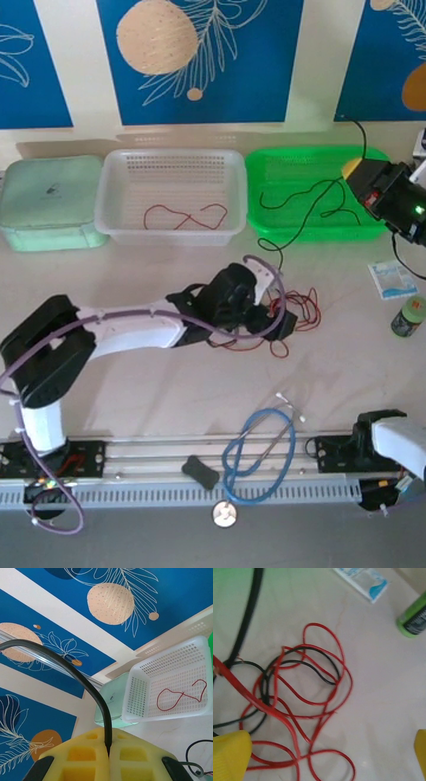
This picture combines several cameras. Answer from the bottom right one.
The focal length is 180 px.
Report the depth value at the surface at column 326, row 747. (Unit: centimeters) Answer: Approximately 19.0 cm
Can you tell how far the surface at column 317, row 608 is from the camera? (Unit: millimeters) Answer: Approximately 265 mm
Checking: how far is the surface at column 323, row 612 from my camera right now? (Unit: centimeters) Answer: Approximately 26.6 cm
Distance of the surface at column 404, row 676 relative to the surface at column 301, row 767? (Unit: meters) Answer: Approximately 0.199 m
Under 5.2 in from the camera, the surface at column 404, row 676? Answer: No
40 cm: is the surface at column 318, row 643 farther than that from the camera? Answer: No
